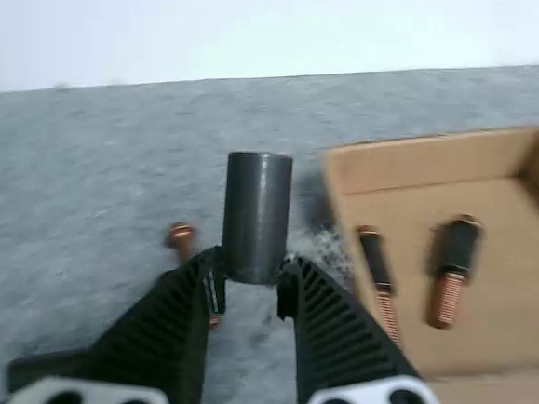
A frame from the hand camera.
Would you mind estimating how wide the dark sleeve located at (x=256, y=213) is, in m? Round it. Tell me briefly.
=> To grasp the dark sleeve located at (x=256, y=213), the gripper must open about 0.02 m.
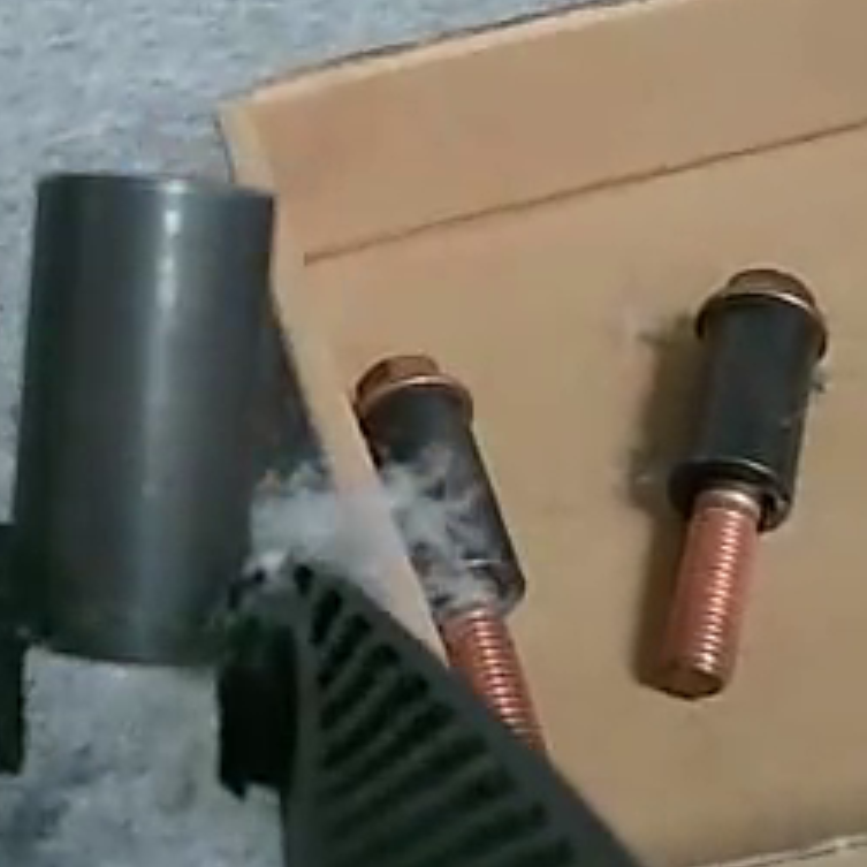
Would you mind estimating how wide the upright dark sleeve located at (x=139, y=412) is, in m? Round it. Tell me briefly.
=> To grasp the upright dark sleeve located at (x=139, y=412), the gripper must open about 0.02 m.
